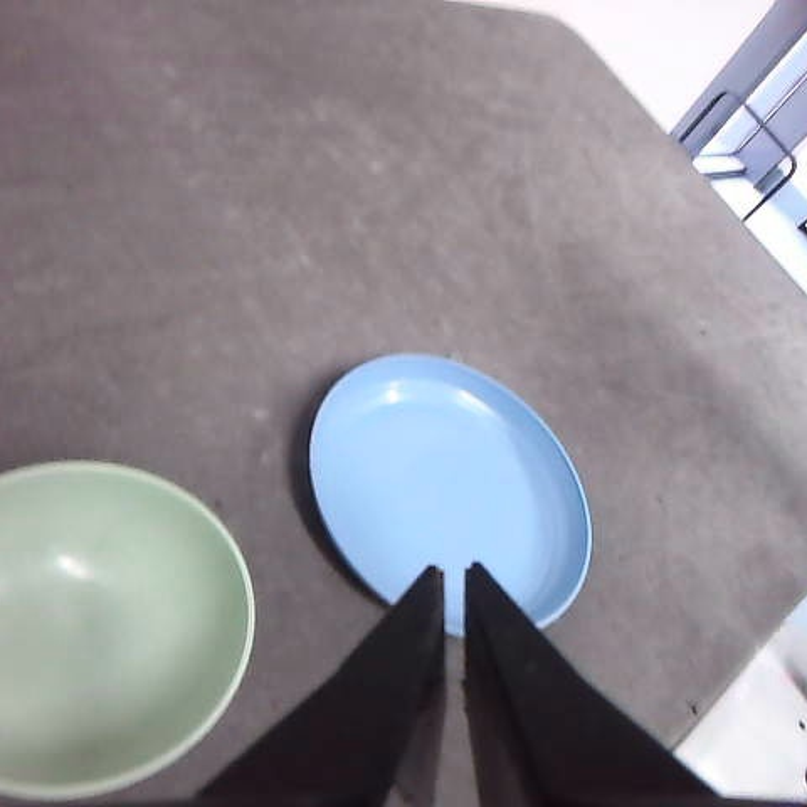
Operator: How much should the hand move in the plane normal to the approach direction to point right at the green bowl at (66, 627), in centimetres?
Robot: left 18.0 and down 14.8
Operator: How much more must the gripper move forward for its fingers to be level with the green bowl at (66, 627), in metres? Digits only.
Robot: 0.189
